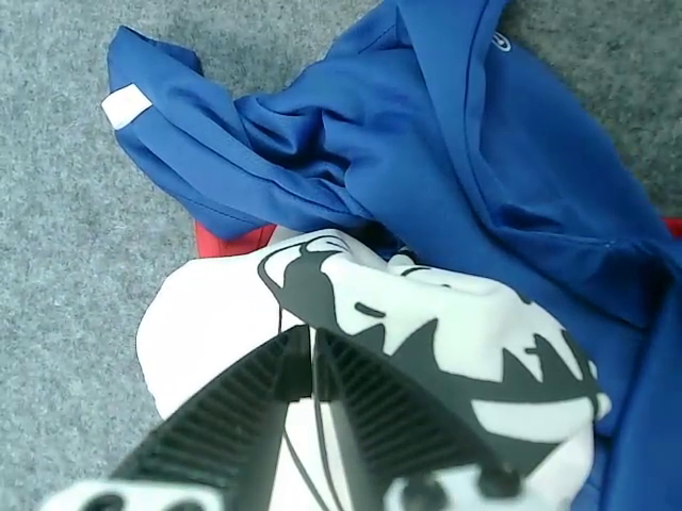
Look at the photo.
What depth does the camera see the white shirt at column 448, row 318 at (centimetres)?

12.3 cm

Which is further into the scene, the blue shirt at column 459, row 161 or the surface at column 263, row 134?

The surface at column 263, row 134

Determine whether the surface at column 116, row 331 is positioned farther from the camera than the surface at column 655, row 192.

Yes

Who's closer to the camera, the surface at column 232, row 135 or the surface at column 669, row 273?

The surface at column 669, row 273

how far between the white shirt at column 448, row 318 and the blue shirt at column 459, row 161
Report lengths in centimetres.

5.6 cm

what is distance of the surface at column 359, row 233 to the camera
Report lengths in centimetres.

18.6 cm

